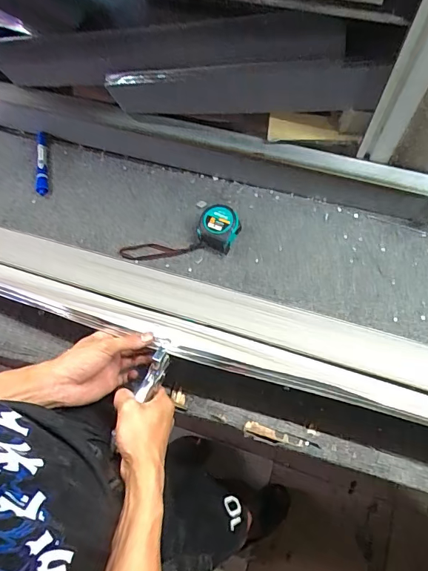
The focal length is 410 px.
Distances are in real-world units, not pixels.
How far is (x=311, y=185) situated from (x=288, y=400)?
345 millimetres

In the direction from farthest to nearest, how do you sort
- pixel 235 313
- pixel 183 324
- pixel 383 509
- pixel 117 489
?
pixel 383 509 > pixel 235 313 > pixel 183 324 > pixel 117 489

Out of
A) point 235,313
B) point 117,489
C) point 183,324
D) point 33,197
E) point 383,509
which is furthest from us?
point 383,509

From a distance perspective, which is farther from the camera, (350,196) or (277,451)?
(277,451)

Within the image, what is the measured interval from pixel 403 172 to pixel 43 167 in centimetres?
59.8

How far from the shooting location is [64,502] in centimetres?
35.7

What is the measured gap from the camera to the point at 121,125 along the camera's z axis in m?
0.648

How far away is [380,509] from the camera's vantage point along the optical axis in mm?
1302

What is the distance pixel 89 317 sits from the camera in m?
0.555

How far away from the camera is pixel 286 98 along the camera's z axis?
60.1 centimetres

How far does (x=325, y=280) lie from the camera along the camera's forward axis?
2.183 feet

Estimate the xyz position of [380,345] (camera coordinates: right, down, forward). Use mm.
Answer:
(242, 86, 601)

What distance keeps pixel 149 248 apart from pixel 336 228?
314 mm

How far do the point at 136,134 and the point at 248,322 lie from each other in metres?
0.341

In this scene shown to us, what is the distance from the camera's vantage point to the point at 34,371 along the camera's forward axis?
0.474 metres

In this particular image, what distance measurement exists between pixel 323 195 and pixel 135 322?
38.1 centimetres

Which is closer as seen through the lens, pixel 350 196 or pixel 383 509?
pixel 350 196

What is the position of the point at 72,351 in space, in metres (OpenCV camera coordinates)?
(-0.167, 0.079, 0.491)

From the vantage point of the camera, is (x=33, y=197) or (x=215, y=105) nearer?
(x=215, y=105)

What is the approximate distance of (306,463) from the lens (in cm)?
135.7

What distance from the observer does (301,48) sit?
521 mm

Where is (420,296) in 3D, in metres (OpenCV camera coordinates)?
(0.321, 0.017, 0.647)

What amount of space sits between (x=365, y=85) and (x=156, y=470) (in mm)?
549
